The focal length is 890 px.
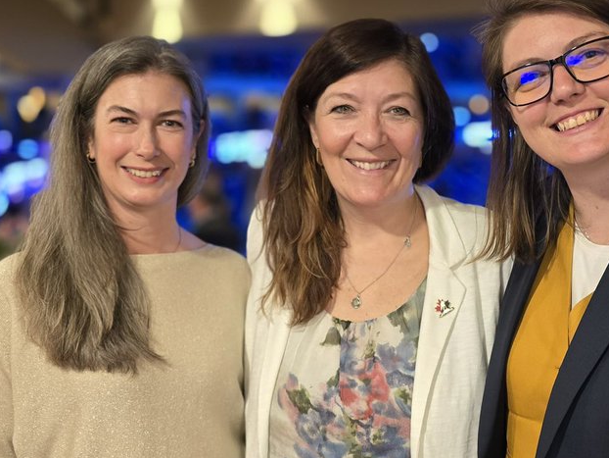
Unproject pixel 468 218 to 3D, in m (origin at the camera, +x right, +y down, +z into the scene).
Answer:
(0.32, -0.02, 1.73)

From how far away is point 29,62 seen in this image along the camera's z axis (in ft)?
33.2

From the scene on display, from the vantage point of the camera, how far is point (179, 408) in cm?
168

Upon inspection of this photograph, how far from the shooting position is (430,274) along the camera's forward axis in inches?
64.1

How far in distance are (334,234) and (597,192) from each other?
0.57m

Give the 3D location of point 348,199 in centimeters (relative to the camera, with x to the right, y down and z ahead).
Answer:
(8, -6, 172)

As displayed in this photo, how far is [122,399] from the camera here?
5.32ft

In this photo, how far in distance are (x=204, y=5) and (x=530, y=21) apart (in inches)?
293

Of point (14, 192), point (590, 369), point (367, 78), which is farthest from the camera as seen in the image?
point (14, 192)

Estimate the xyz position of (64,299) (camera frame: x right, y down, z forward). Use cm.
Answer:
(-42, 12, 161)

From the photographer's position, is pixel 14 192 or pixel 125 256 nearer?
pixel 125 256

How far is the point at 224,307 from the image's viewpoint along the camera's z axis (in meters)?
1.80

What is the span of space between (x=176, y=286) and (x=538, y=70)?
0.81 meters

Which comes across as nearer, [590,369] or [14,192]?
[590,369]

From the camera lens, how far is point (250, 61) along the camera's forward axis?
1045cm

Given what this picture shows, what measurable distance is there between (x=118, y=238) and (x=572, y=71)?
2.89 feet

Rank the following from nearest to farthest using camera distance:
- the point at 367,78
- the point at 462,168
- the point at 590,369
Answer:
the point at 590,369 → the point at 367,78 → the point at 462,168

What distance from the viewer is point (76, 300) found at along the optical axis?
1.61m

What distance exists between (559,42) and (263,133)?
9.24 meters

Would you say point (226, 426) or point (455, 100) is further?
point (455, 100)

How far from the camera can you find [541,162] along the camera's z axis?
1.59m

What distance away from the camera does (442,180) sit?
2.32 m

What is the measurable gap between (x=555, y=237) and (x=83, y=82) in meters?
0.90
